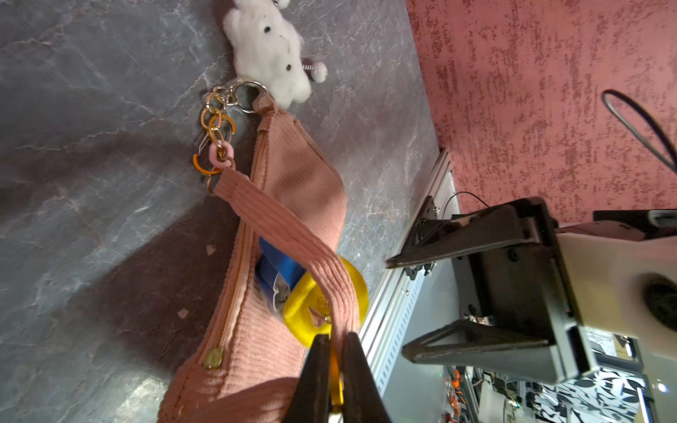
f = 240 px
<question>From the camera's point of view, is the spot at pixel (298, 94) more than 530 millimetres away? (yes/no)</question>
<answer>no</answer>
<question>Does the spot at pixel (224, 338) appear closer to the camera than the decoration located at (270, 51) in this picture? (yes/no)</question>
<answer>yes</answer>
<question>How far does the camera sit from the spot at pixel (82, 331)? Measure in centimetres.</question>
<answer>14.3 centimetres</answer>
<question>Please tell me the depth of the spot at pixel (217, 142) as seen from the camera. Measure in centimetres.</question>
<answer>20.0 centimetres</answer>
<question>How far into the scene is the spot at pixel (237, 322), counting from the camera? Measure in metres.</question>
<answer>0.150 metres</answer>
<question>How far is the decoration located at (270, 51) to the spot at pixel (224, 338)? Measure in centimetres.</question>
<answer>21.2 centimetres</answer>
